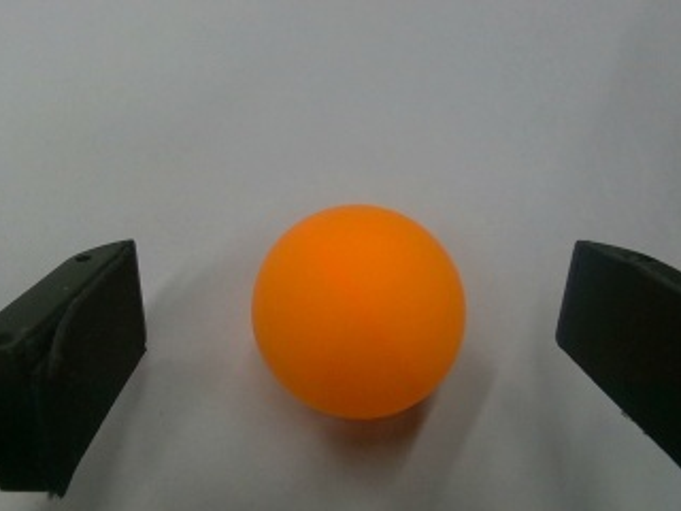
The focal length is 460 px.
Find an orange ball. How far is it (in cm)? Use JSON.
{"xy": [358, 311], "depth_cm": 7.5}
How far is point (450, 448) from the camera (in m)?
0.098
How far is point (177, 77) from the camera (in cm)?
14.4
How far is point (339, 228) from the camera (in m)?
0.080
